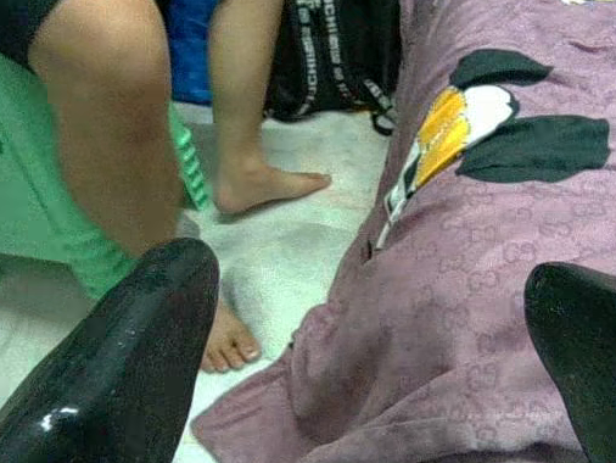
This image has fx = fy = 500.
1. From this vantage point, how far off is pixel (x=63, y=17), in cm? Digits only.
42.3
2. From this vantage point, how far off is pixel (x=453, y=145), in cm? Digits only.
37.9
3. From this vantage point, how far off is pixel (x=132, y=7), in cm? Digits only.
44.0
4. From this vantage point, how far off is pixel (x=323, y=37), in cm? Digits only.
115.9
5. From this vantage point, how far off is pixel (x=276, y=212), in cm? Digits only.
99.3
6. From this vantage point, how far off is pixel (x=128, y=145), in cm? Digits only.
50.5
